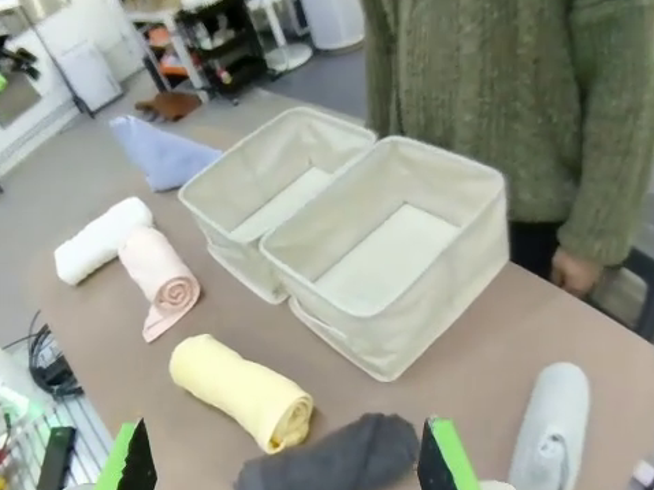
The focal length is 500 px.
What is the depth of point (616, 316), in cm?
140.9
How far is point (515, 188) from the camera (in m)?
0.65
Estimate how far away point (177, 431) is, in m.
0.69
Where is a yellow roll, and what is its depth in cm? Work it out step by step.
Pixel: (240, 389)
Endpoints: (225, 412), (262, 364)
Size in pixels = √((262 - 225)² + (412 - 364)²) = 61 px
Actual size ≈ 7.6 cm
Distance from the camera = focal length · actual size / size in pixels = 500 · 7.6 / 61 = 62.3 cm
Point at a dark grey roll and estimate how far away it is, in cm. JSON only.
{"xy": [315, 476], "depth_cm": 51.0}
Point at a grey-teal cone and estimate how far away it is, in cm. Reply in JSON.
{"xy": [550, 438], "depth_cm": 33.4}
